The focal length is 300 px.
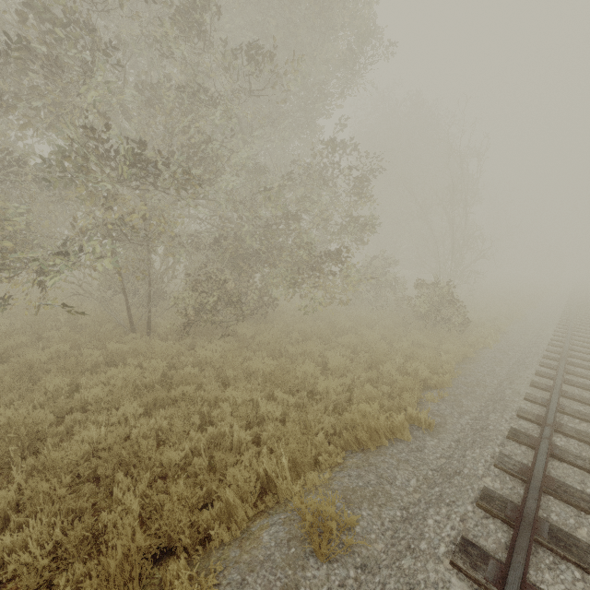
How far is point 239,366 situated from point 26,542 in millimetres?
4832

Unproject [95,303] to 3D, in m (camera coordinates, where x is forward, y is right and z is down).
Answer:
(12.34, -8.35, 0.37)

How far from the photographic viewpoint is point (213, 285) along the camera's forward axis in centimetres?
1013

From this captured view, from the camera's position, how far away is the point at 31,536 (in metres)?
3.12

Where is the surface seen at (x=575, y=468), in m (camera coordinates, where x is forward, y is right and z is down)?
(4.46, 4.24, 2.63)

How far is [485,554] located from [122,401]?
6087mm

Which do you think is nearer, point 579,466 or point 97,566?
point 97,566

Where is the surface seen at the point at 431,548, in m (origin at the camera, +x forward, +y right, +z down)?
(3.11, 1.44, 2.67)

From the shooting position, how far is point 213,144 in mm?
7883

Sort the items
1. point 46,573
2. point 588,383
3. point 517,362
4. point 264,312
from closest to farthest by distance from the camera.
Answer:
point 46,573 → point 588,383 → point 517,362 → point 264,312

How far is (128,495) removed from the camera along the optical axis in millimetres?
3705

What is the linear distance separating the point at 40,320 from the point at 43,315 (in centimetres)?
136

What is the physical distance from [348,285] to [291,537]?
8.31 m

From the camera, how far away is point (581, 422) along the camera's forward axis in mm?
5766

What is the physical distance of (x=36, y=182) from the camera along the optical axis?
8.37 metres

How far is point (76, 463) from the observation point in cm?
453

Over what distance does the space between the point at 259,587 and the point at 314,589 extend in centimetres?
52

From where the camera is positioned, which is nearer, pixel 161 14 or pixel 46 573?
pixel 46 573

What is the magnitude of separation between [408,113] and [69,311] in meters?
29.2

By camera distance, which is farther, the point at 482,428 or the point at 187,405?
the point at 187,405

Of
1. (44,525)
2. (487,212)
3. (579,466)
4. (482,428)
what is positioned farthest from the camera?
(487,212)

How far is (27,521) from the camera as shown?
3.49m

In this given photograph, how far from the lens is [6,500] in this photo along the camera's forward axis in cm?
353
